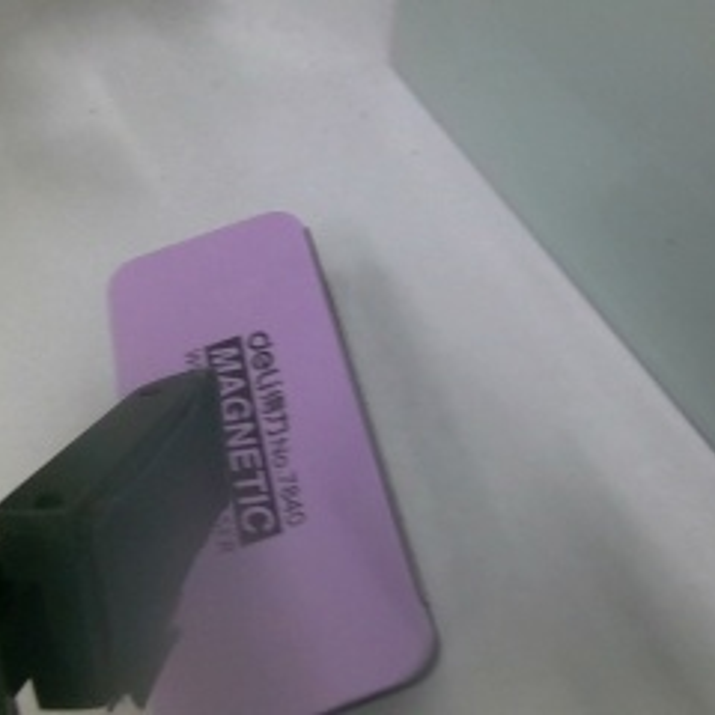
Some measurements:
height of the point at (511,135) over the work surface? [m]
0.017 m
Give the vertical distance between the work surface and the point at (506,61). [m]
0.031 m
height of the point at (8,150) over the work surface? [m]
0.000 m
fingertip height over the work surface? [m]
0.045 m
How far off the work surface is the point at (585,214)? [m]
0.017 m
